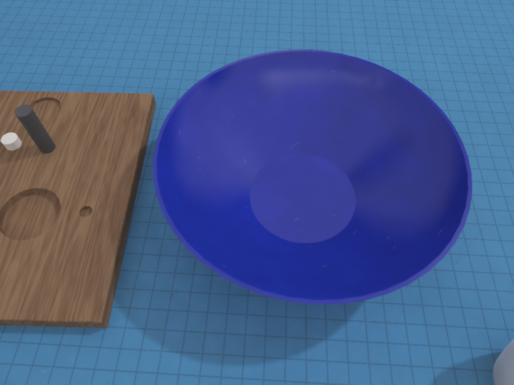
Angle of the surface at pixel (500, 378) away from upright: 11 deg
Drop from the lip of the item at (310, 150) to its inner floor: 0.049 m
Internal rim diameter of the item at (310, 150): 0.179 m
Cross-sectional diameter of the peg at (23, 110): 0.011 m
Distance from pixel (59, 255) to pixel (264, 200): 0.132 m
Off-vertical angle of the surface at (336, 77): 40 deg
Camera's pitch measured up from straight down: 33 deg
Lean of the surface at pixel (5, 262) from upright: 90 deg
